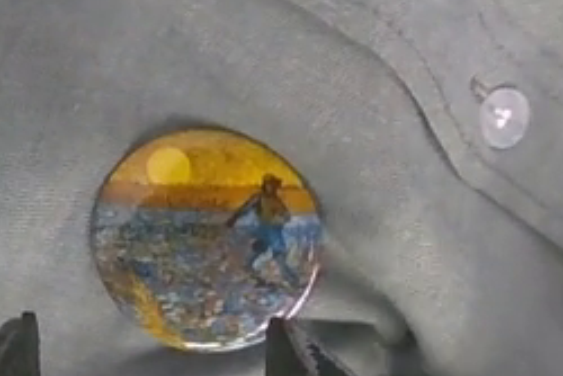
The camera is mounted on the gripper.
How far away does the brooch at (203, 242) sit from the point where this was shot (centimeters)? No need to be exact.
About 16 centimeters.
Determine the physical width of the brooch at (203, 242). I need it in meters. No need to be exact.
The brooch at (203, 242): about 0.04 meters.
